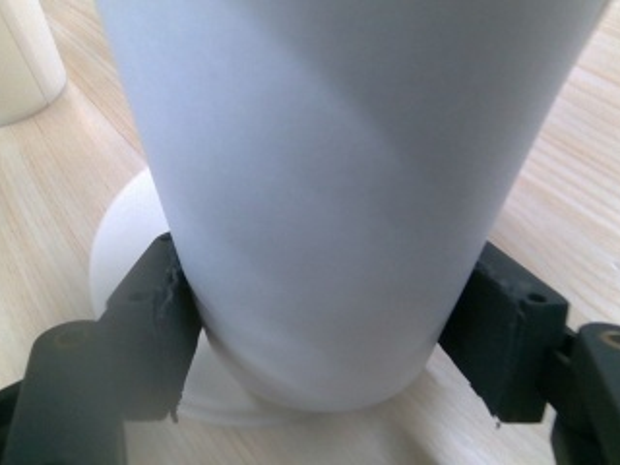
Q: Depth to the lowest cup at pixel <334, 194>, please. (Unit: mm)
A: ~47 mm
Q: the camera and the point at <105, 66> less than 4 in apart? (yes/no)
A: no
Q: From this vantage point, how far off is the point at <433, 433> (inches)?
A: ~4.4 in
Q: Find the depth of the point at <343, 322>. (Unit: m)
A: ~0.064 m
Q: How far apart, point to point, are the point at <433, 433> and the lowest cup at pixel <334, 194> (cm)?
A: ~9.1 cm
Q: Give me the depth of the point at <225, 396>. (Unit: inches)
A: ~4.3 in
